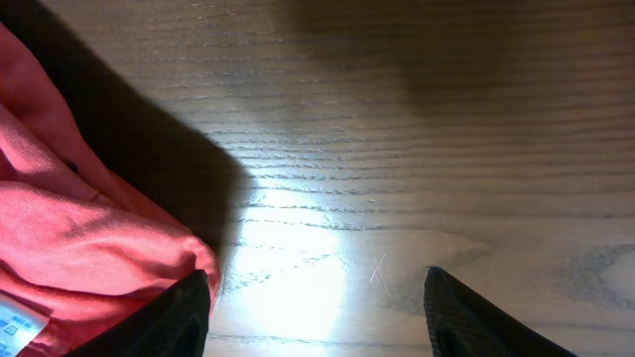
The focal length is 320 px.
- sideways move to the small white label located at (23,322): 13.0 centimetres to the left
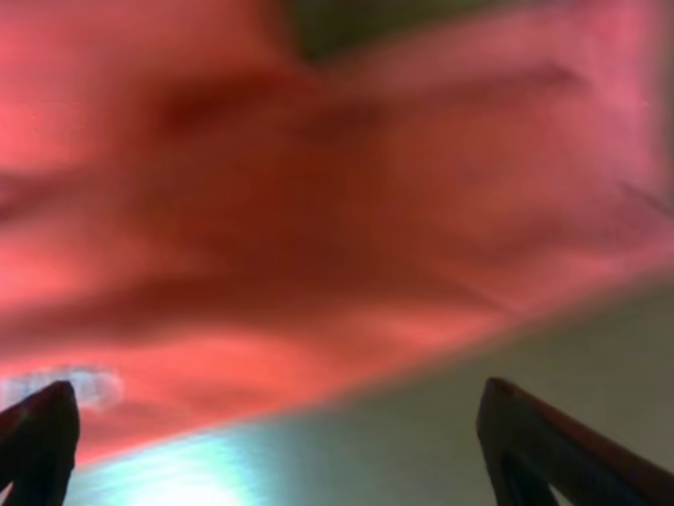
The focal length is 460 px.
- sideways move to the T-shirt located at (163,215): 4.2 centimetres to the left
